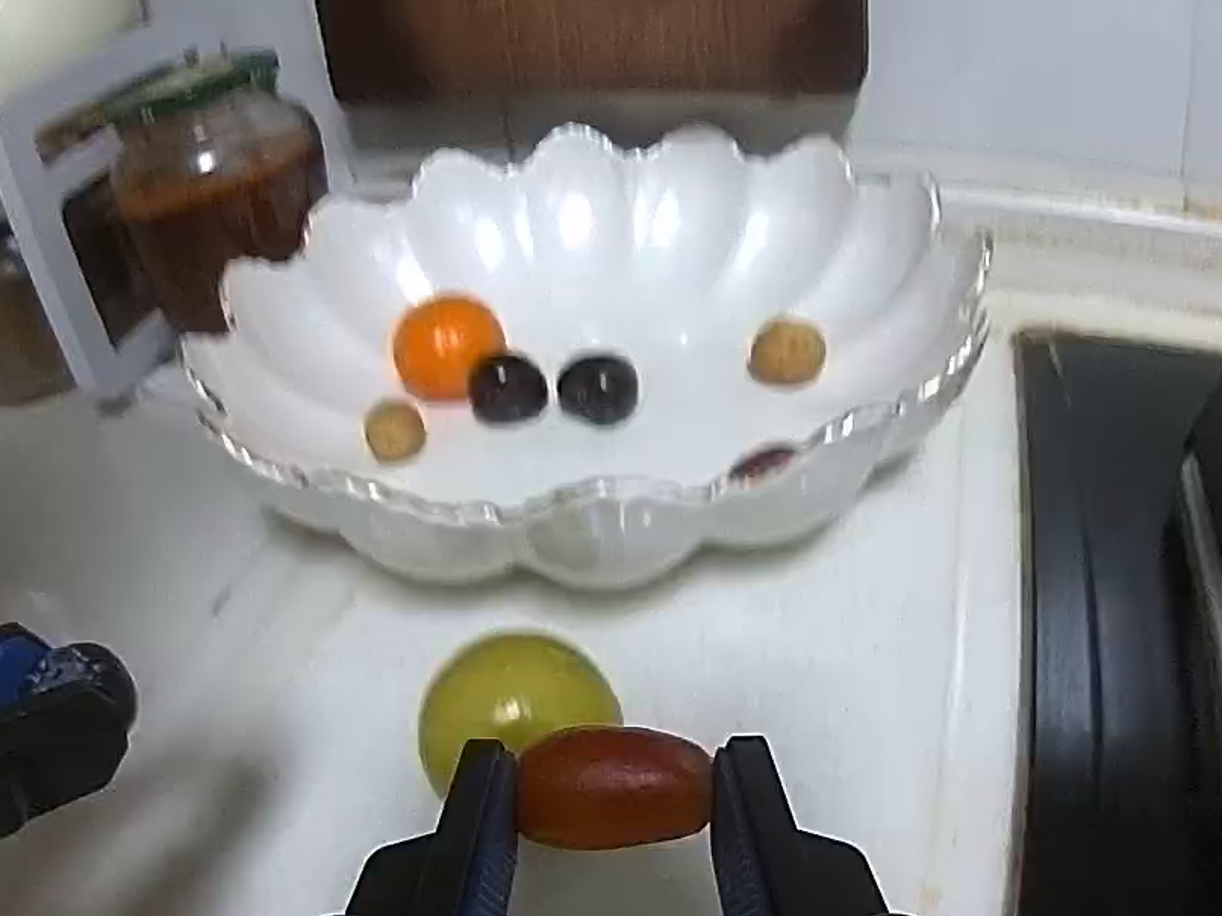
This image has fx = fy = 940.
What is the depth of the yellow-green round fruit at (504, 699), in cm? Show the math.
Real span ≈ 4.3 cm
Opposite edges: (418, 734), (593, 665)
Apparent span = √((593 − 418)² + (734 − 665)²) = 188 px
Distance = focal length × real span ÷ apparent span = 940 × 4.3 ÷ 188 = 21.5 cm
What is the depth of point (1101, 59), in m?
0.337
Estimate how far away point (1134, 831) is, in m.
0.191
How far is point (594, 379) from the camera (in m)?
0.326
